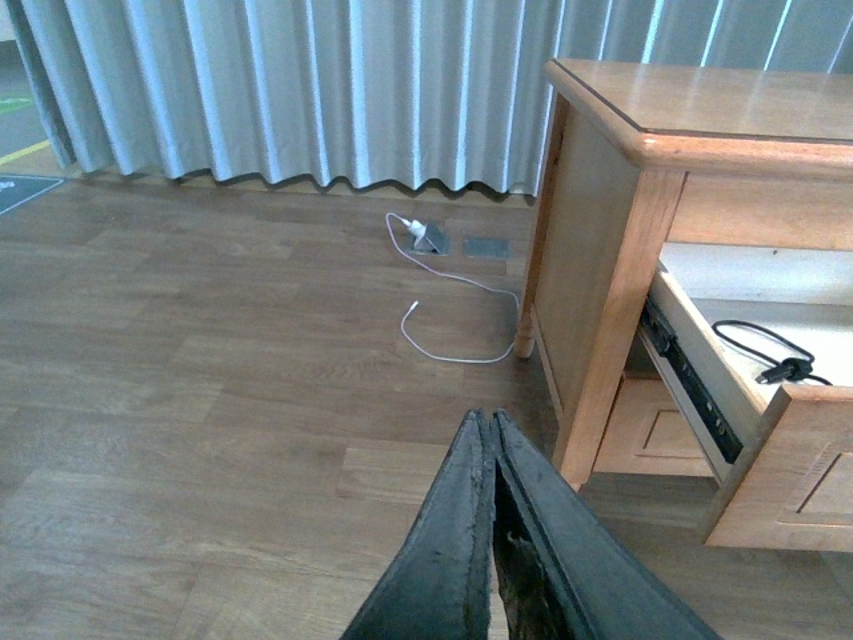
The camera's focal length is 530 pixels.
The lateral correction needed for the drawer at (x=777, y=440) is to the right.
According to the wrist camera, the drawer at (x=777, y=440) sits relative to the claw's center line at 14cm down.
